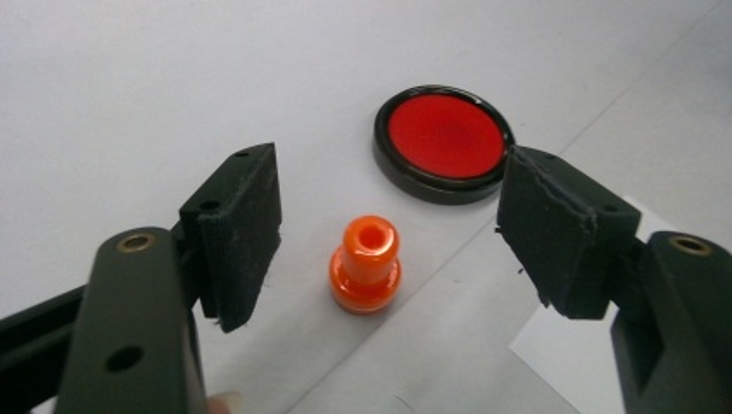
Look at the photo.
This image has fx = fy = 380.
**Find the depth of the point at <118, 140>. Use a full sentence.**
The range from the camera to the point at <118, 140> is 17.1 cm.

**Depth to the small orange plastic stamp at <365, 275>, please. Use a full sentence.**
From where the picture was taken, the small orange plastic stamp at <365, 275> is about 11.8 cm away.

**Is the point at <394, 345> nearer to the point the photo was taken from than the point at <594, 313>? Answer yes or no.**
no

